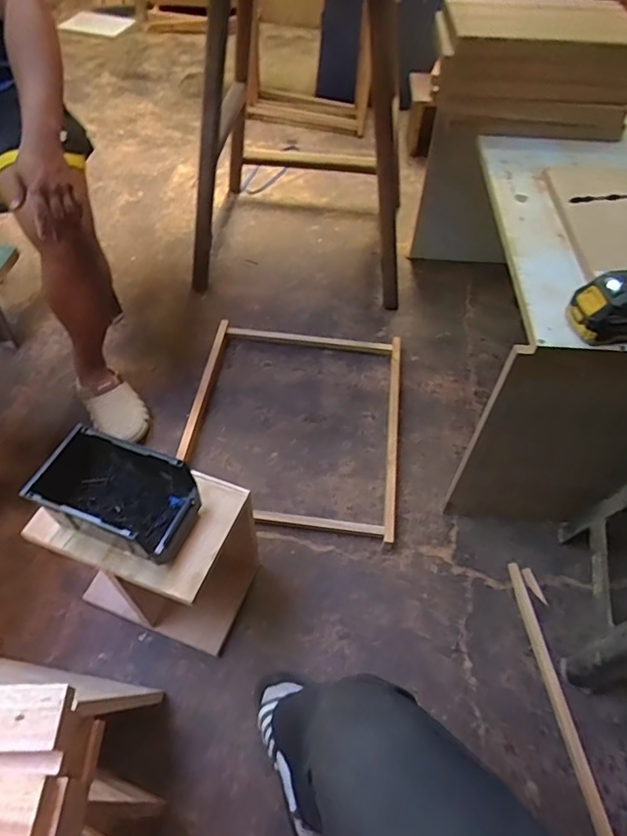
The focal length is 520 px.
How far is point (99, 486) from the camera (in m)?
0.692
